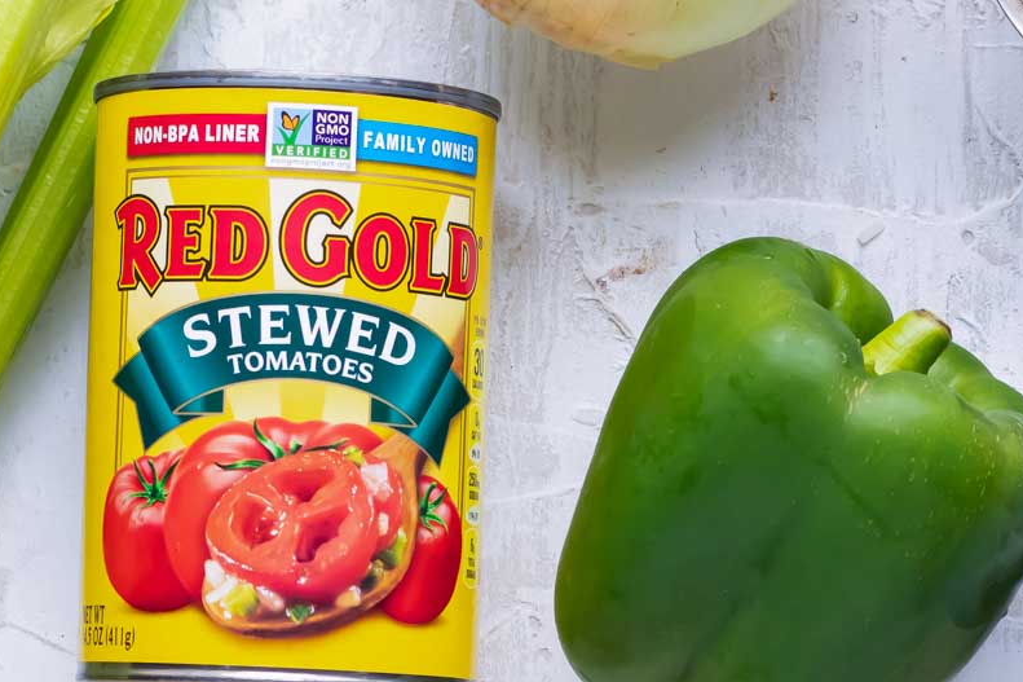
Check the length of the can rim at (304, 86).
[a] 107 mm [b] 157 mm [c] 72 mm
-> c
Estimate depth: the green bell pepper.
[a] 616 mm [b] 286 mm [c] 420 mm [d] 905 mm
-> a
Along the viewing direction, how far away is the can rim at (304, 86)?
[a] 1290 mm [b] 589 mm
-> b
